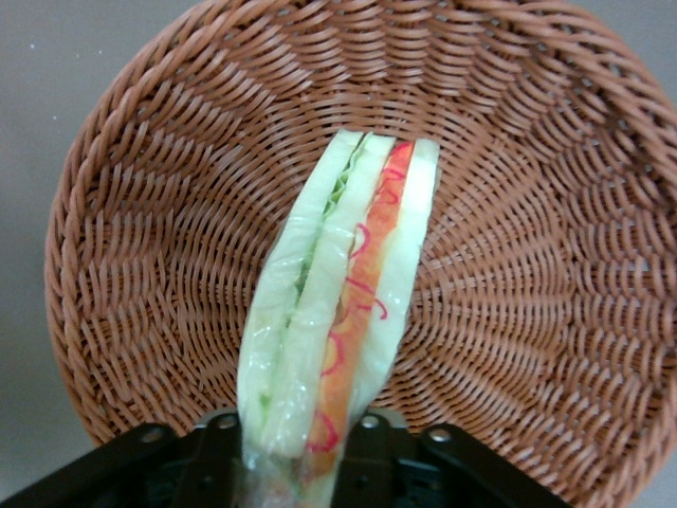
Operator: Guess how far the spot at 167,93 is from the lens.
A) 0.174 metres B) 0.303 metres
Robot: A) 0.174 metres
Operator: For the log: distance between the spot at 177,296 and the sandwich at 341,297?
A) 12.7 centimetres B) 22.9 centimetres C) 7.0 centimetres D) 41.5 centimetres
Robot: A) 12.7 centimetres
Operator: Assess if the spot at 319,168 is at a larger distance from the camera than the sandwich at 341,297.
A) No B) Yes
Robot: B) Yes
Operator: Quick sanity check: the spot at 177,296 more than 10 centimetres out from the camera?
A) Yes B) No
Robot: A) Yes
